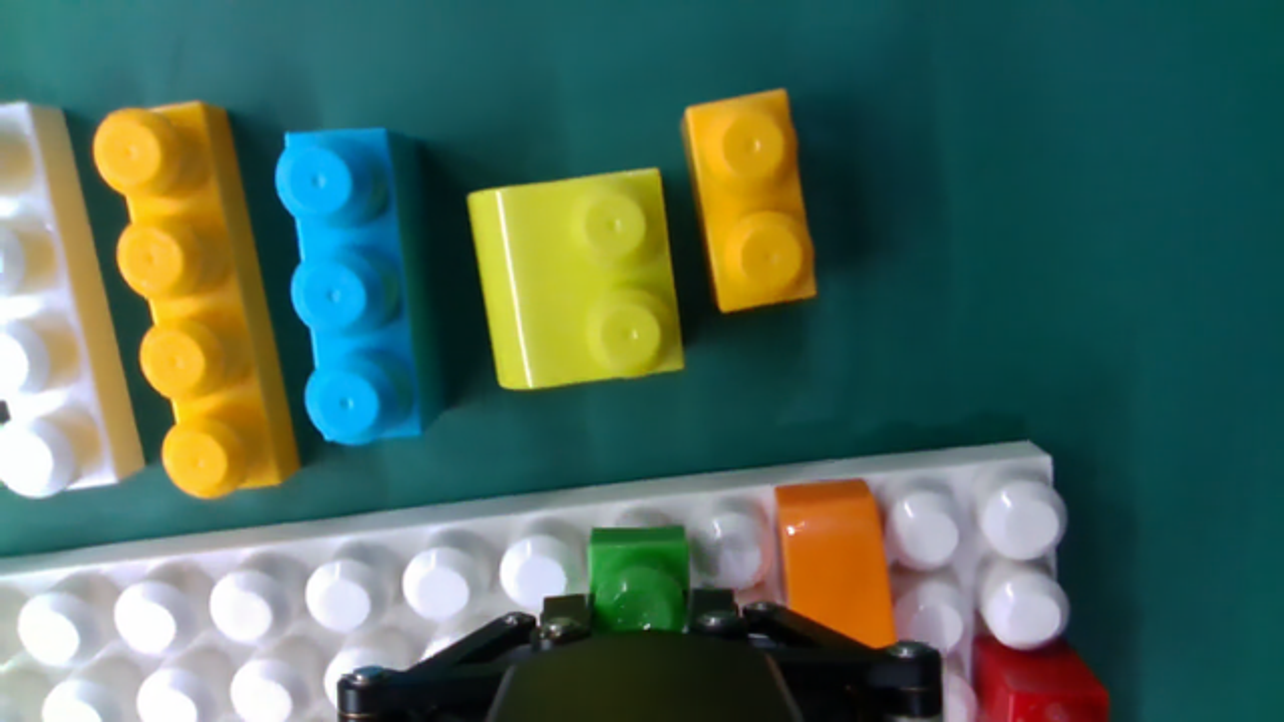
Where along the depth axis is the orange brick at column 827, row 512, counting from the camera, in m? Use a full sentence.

The orange brick at column 827, row 512 sits 0.294 metres from the camera.

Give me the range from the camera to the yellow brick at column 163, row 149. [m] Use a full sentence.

Seen from the camera, the yellow brick at column 163, row 149 lies at a depth of 0.275 metres.

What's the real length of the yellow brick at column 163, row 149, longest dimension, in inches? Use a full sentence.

Taking its longest dimension, the yellow brick at column 163, row 149 measures about 4.8 inches.

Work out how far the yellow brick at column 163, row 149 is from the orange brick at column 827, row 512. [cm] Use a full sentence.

The segment joining the yellow brick at column 163, row 149 and the orange brick at column 827, row 512 has a length of 23.4 centimetres.

